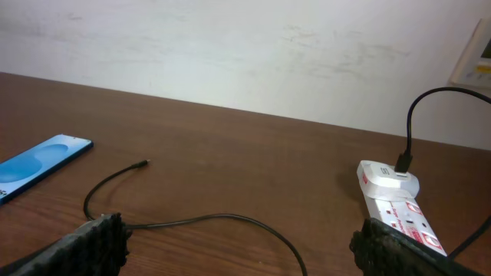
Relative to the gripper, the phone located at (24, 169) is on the left.
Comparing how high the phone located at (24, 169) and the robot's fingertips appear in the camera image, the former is higher.
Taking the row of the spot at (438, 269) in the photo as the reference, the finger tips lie above it.
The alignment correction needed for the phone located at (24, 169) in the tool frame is 31.4 centimetres to the left and 11.8 centimetres down.
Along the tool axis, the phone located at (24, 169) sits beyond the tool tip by 22.7 centimetres.
